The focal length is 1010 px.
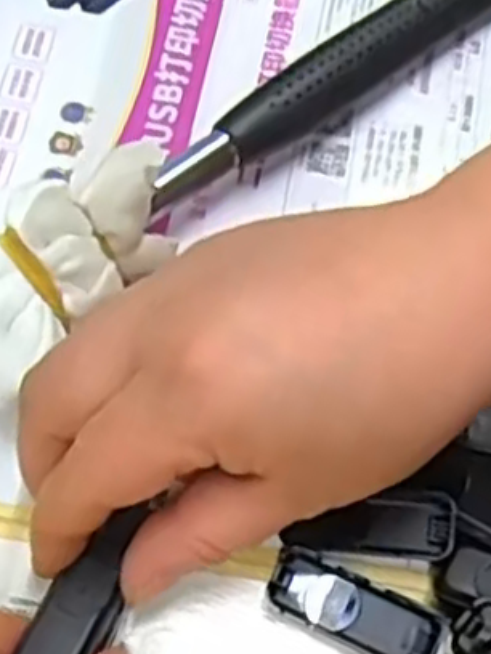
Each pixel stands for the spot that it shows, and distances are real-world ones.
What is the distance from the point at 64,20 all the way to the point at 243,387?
197 mm

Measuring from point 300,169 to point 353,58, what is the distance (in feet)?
0.12

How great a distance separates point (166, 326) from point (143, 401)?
18 mm

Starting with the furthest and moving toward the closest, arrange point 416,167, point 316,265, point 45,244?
point 416,167
point 45,244
point 316,265

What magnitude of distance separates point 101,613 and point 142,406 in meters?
0.06

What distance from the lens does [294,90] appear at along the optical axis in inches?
12.56

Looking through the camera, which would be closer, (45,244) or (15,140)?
(45,244)

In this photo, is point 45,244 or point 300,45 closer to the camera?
point 45,244

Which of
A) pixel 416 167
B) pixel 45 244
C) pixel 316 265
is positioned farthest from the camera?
pixel 416 167

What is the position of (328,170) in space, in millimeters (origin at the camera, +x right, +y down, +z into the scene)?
(27, -50, 333)

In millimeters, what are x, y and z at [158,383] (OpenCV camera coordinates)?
(-19, 13, 222)

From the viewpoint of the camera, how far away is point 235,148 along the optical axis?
314mm

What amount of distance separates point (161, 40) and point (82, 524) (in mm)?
189

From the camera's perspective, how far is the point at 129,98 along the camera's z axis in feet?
1.14

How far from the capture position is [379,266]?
22.9cm

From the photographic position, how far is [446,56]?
353 mm

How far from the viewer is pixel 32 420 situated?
250 millimetres

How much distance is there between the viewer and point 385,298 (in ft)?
0.73

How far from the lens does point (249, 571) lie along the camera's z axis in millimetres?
270

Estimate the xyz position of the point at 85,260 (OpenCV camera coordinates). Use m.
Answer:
(-0.045, -0.018, 0.285)

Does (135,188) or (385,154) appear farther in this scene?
(385,154)

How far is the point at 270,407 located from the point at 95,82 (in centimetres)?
17.4

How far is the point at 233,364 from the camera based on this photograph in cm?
21.4
